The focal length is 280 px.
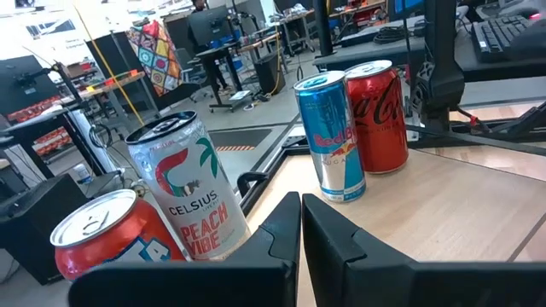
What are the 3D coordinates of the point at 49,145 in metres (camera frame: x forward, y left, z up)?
(3.586, 2.971, 0.140)

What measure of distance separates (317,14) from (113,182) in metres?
2.951

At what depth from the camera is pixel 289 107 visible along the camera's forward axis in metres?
3.650

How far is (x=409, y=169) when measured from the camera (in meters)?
0.324

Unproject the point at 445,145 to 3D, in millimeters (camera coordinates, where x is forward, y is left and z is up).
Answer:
(585, -363, 23)

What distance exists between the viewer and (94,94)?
10.961 ft

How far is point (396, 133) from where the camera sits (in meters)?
0.307

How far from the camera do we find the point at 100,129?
3.232 metres

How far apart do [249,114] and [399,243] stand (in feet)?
12.190

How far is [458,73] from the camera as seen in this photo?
52.8 centimetres

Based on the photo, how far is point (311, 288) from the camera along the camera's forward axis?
0.228 meters

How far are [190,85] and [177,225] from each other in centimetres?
556.7

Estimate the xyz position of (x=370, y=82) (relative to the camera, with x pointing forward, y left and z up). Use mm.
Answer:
(281, -97, 75)

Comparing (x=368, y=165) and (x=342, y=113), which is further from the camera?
(x=368, y=165)

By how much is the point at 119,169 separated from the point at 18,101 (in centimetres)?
110.7

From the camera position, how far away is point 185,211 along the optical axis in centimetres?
20.0

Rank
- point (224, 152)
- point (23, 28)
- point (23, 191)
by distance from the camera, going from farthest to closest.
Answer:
point (23, 28), point (224, 152), point (23, 191)

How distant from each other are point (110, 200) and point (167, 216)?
0.040 meters

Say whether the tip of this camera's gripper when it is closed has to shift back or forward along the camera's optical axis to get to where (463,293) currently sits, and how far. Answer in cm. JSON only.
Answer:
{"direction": "back", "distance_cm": 7.4}

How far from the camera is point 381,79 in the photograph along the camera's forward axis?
280 mm

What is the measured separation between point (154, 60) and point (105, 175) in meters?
2.684

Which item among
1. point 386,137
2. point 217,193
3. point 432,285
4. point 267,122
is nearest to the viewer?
point 432,285

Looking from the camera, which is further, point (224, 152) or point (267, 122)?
point (267, 122)

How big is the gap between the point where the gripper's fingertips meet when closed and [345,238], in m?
0.042

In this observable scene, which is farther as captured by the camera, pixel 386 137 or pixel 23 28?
pixel 23 28

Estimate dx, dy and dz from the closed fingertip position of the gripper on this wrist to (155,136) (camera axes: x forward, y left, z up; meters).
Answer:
(0.071, 0.089, 0.032)

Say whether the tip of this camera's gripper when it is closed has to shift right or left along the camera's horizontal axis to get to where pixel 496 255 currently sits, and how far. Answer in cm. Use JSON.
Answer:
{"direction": "right", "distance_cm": 15.7}
